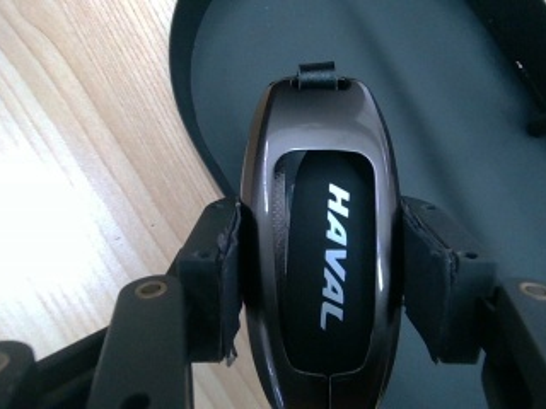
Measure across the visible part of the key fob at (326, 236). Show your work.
Physical size: about 3.3 cm
Edges: (248, 238), (397, 235)
Size in the image = sqrt((397 - 248)^2 + (238 - 235)^2) = 149 px
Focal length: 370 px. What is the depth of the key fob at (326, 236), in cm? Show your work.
Distance = focal length * physical size / size in the image = 370 * 3.3 / 149 = 8.2 cm
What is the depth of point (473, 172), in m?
0.181
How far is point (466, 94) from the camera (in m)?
0.181
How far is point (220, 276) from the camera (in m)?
0.068
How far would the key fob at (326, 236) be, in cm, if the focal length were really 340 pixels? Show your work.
Distance = focal length * physical size / size in the image = 340 * 3.3 / 149 = 7.5 cm
